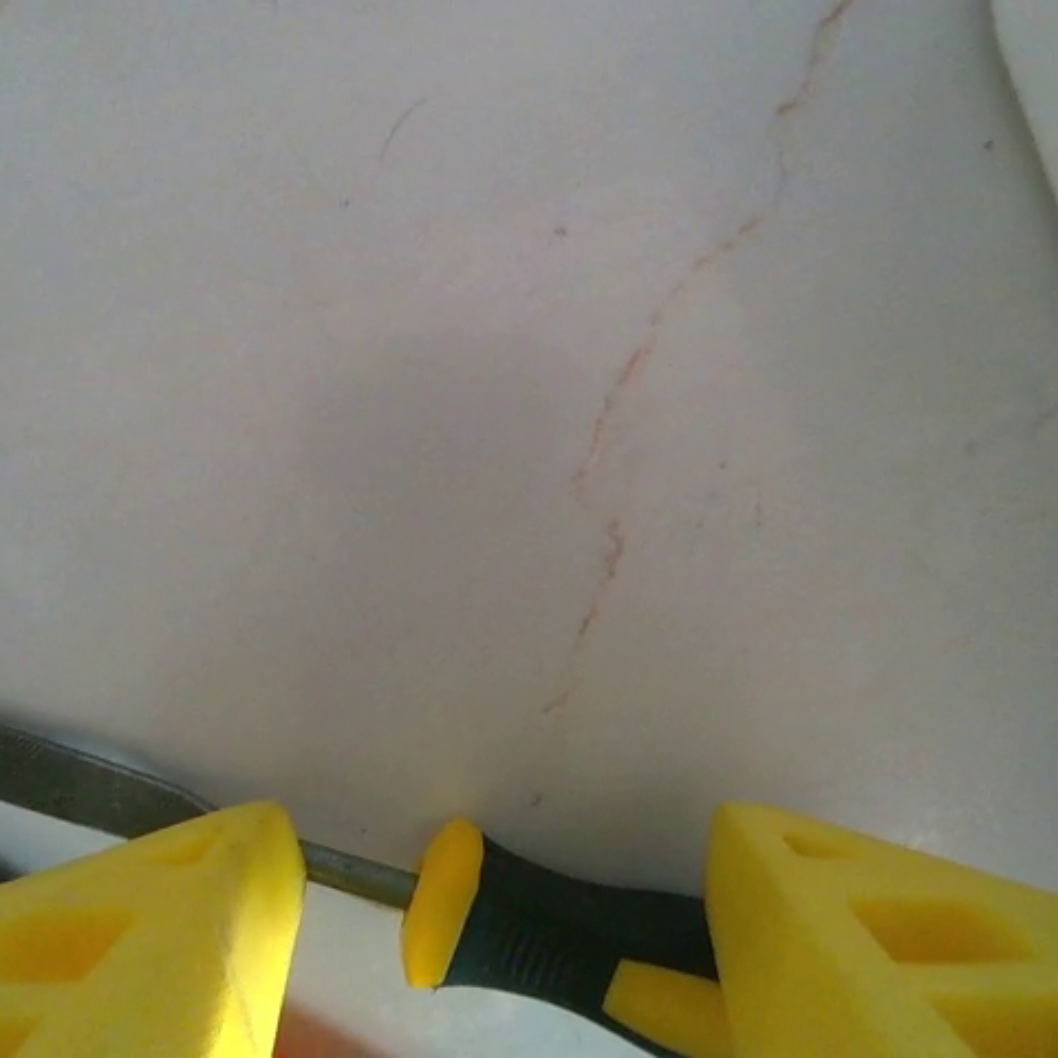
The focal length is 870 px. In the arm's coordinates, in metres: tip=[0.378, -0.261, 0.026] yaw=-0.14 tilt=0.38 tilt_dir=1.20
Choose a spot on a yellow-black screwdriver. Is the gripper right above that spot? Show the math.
Yellow-black screwdriver: at (547, 920)
Going straight down, the gripper lands at: (490, 825)
Gap right in the picture ≈ 0.005 m
Gap up in the picture ≈ -0.009 m
Picture right, in the arm's axes = (cos(yaw), sin(yaw)) = (cos(-0.14), sin(-0.14)) = (0.990, -0.140)
Picture up, in the arm's axes = (-sin(yaw), cos(yaw)) = (0.140, 0.990)
Move = gap right * picture right + gap up * picture up = 0.005 * (0.990, -0.140) + (-0.009) * (0.140, 0.990) = (0.004, -0.010) m
New position = tip + move = (0.378, -0.261) + (0.004, -0.010) = (0.382, -0.271) m
Length of the move = sqrt(0.004^2 + (-0.010)^2) = 0.011 m
Lined up (within 0.02 m)? 0.011 < 0.02, so yes
